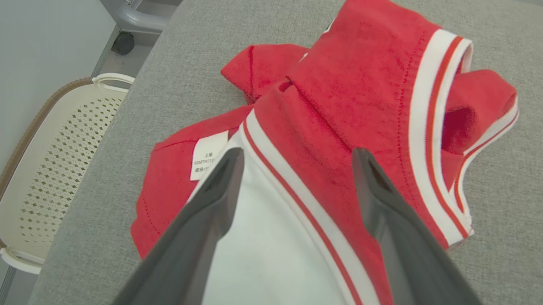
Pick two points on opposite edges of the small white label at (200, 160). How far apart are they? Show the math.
Actual span ~ 3.4 cm
Edge pixels: (190, 177), (218, 133)
Span in the image = sqrt((218 - 190)**2 + (177 - 133)**2) = 52 px
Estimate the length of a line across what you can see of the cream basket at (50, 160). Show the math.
Actual span ~ 30.6 cm
Edge pixels: (2, 259), (91, 78)
Span in the image = sqrt((91 - 2)**2 + (259 - 78)**2) = 202 px
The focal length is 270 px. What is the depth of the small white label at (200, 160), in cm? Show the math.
Distance = focal length * actual span / span in the image = 270 * 3.4 / 52 = 17.7 cm
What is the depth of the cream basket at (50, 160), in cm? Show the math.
Distance = focal length * actual span / span in the image = 270 * 30.6 / 202 = 40.9 cm
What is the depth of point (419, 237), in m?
0.068
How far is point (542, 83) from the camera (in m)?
0.221
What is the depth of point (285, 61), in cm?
18.4
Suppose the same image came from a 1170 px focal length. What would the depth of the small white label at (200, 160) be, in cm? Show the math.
Distance = focal length * actual span / span in the image = 1170 * 3.4 / 52 = 76.5 cm
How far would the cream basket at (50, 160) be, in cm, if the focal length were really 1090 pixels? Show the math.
Distance = focal length * actual span / span in the image = 1090 * 30.6 / 202 = 165.1 cm
